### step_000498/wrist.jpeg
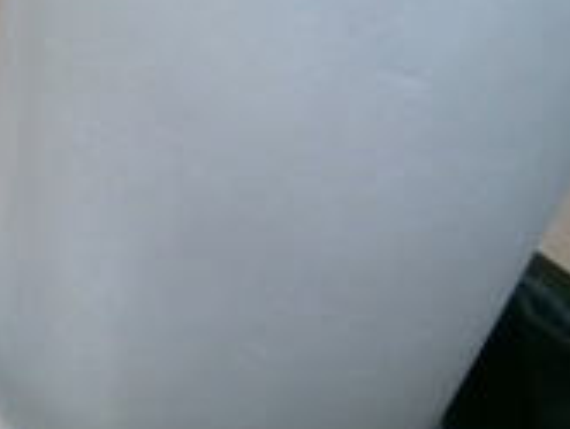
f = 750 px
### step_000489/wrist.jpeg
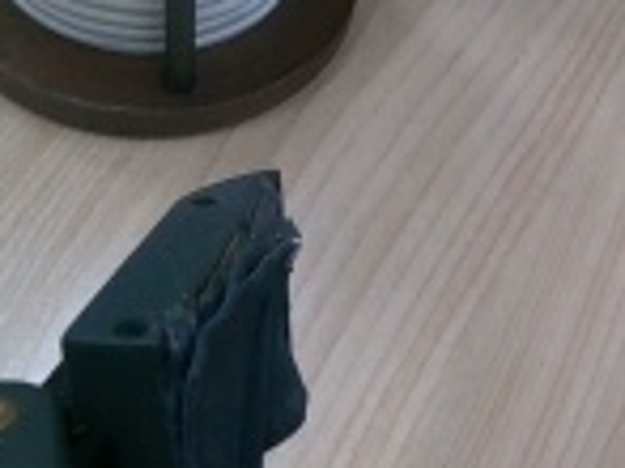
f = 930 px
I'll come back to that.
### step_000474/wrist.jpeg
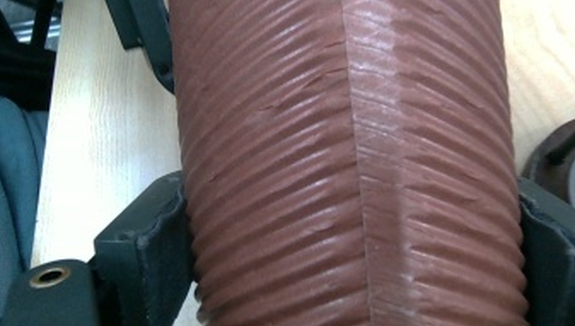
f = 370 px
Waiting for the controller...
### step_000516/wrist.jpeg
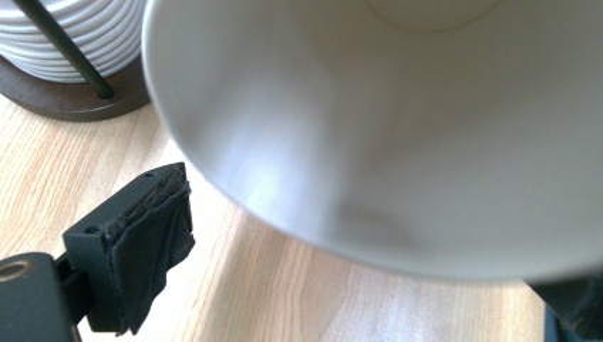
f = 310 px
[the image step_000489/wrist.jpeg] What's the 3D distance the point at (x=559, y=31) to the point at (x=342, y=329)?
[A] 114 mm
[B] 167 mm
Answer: [A] 114 mm
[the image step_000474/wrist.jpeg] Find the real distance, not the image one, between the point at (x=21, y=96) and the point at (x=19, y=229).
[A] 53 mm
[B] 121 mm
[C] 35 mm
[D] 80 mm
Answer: [B] 121 mm
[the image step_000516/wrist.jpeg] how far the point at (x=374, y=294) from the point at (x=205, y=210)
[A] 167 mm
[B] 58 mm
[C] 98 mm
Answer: [C] 98 mm
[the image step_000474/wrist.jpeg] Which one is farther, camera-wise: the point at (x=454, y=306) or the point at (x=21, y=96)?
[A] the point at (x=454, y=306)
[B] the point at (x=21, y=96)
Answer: [B] the point at (x=21, y=96)
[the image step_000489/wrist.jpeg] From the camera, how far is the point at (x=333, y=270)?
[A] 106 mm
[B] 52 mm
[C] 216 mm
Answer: [C] 216 mm
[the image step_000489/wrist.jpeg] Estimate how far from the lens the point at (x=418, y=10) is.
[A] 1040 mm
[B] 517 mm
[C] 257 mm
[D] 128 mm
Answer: [C] 257 mm
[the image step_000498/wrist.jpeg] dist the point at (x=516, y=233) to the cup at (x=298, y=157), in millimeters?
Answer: 22 mm
